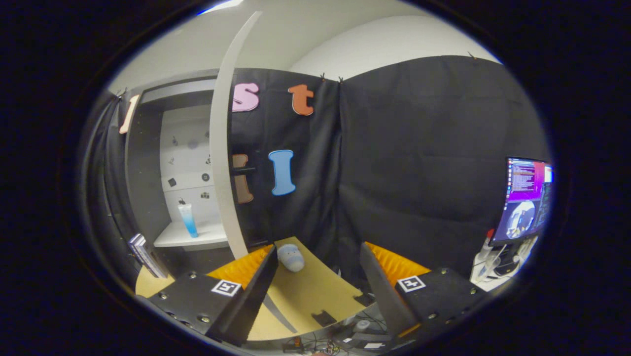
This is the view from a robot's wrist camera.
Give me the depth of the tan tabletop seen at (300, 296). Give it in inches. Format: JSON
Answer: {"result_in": 20.9}
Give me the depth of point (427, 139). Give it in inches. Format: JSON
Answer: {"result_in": 27.0}
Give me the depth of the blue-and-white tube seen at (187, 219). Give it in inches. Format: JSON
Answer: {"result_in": 15.6}
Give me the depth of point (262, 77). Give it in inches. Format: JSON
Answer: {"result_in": 34.4}
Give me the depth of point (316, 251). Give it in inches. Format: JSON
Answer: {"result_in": 52.2}
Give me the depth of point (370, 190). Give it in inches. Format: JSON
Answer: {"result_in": 41.0}
